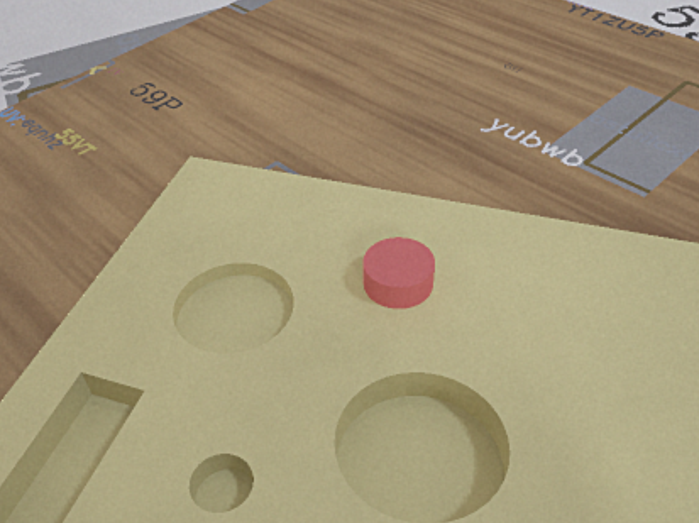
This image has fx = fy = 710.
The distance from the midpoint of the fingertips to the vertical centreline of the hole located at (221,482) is 3.2 centimetres.
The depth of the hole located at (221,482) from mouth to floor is 0.6 centimetres.
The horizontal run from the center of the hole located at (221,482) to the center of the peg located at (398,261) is 6.2 centimetres.
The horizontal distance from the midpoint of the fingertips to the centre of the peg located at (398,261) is 8.0 centimetres.
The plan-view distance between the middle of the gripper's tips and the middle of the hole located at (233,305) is 7.4 centimetres.
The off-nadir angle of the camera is 46 degrees.
